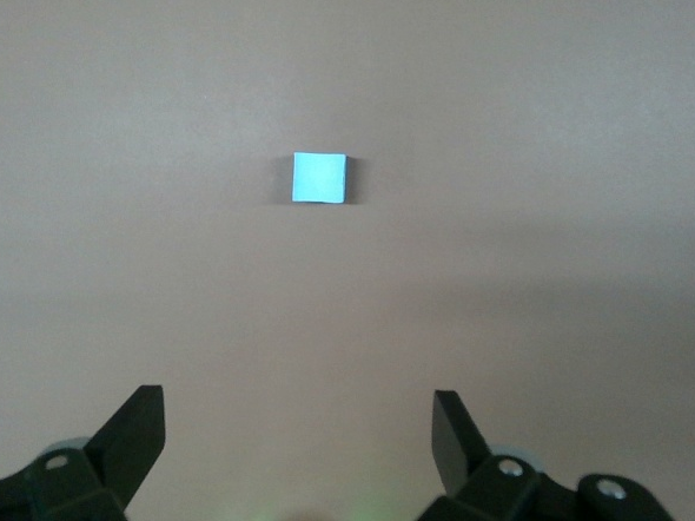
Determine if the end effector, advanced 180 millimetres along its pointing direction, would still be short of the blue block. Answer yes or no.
yes
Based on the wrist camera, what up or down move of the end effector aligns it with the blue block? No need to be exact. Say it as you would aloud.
up one hundred twelve millimetres
